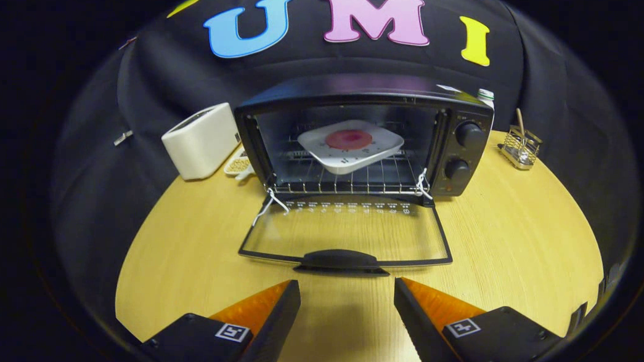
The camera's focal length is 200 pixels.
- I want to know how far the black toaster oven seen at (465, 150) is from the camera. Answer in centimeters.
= 22.3
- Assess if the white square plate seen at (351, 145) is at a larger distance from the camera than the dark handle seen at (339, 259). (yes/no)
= Yes.
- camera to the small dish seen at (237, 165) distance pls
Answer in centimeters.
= 47.4
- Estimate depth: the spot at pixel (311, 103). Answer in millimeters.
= 214
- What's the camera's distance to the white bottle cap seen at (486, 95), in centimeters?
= 28.9
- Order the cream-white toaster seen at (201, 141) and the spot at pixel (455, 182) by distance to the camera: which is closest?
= spot at pixel (455, 182)
